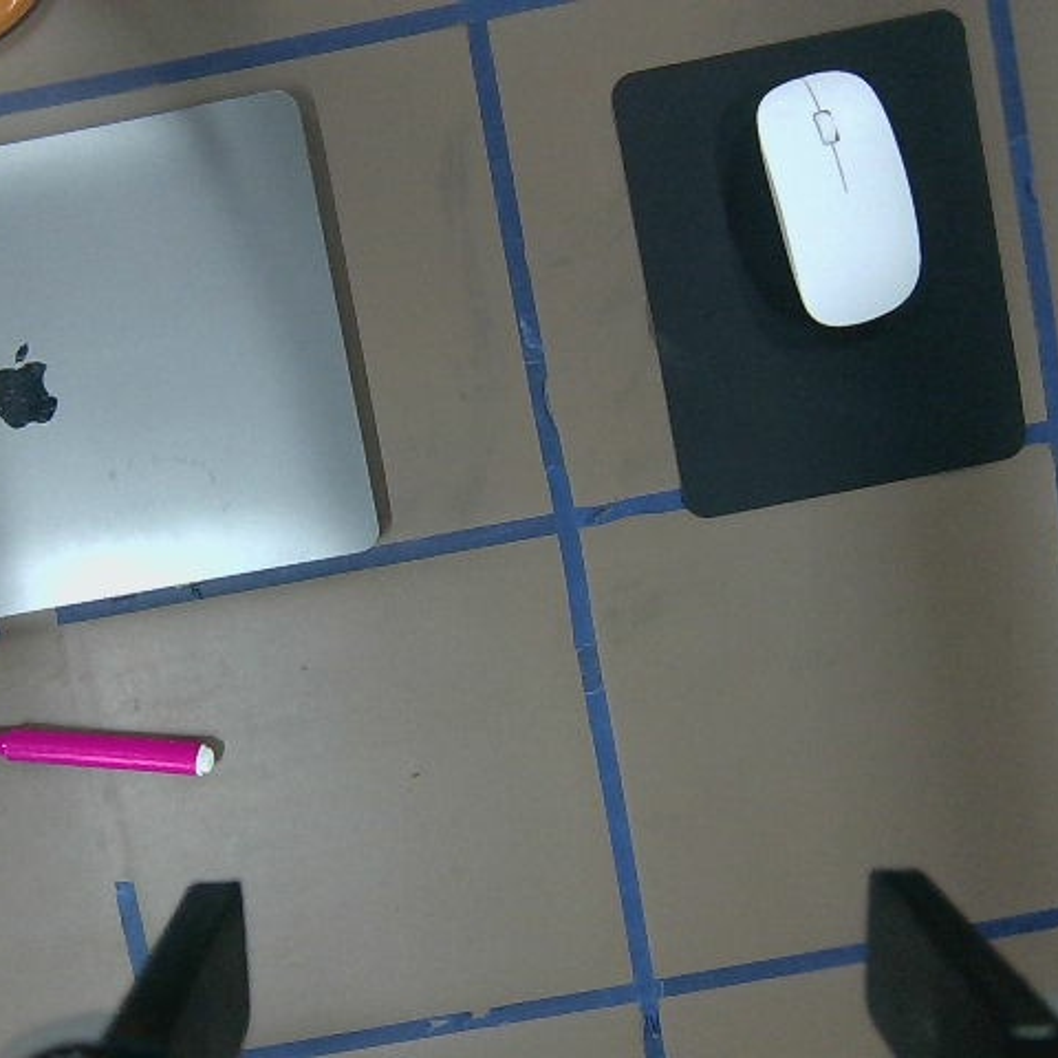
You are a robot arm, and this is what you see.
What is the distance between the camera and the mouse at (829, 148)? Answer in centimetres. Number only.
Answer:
45
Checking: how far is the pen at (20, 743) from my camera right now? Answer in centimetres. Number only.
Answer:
50
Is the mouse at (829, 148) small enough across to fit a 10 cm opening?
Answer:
yes
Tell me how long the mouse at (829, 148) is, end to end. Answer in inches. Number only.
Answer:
4
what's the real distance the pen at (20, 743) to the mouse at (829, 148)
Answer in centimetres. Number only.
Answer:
47
